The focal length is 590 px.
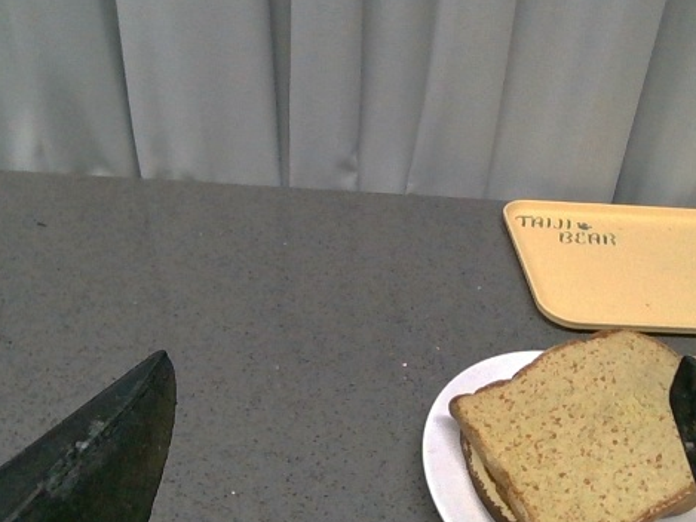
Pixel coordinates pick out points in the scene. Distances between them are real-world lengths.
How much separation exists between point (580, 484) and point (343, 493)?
0.471ft

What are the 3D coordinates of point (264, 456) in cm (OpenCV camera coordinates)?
(-5.6, 13.1, 39.7)

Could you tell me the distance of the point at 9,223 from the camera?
25.59 inches

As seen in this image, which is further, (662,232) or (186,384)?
(662,232)

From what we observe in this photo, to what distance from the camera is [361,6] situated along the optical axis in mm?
616

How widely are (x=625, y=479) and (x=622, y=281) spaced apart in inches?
12.39

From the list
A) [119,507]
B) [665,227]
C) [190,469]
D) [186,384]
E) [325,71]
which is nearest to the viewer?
[119,507]

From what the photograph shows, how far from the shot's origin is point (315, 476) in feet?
1.26

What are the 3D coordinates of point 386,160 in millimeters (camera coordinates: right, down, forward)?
(47, -122, 720)

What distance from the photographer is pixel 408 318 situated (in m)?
0.53

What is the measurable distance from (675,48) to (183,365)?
60.1 centimetres

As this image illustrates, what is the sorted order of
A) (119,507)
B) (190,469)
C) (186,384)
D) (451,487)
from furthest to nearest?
(186,384) > (190,469) > (451,487) > (119,507)

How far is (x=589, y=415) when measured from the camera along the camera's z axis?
35.0 cm

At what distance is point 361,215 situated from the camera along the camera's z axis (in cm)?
69.6

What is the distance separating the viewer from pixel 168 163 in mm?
743

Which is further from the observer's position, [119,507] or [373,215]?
[373,215]

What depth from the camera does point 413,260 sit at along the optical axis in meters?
0.62

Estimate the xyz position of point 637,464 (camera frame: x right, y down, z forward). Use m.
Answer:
(0.164, 0.116, 0.329)

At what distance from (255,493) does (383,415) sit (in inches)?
4.25

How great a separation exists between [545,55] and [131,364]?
20.18 inches

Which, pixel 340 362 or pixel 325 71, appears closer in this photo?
pixel 340 362

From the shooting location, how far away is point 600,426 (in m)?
0.35

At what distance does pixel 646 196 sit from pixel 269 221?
46.8cm
